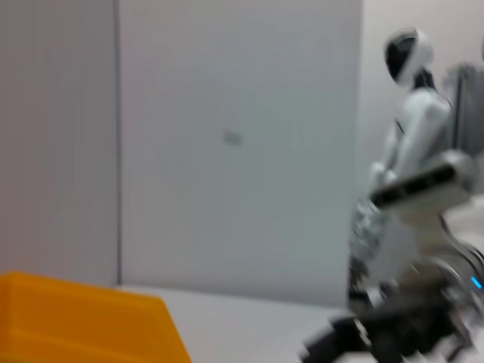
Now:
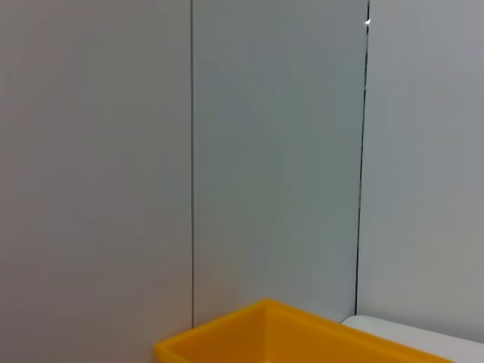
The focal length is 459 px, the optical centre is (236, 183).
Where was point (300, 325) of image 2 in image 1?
[40, 289]
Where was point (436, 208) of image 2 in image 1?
[182, 186]
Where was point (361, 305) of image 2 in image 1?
[124, 277]
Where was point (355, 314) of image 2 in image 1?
[118, 283]
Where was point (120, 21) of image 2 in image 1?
out of view
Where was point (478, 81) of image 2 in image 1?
[209, 81]
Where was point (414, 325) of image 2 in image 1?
[166, 287]
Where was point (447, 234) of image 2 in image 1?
[190, 207]
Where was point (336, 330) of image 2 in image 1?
[71, 287]
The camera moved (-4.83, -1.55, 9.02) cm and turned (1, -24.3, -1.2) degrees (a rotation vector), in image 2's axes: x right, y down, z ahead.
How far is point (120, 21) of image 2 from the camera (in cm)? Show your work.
Same point in image 1: out of view, so can't triangulate
Estimated depth ≈ 31.8 cm
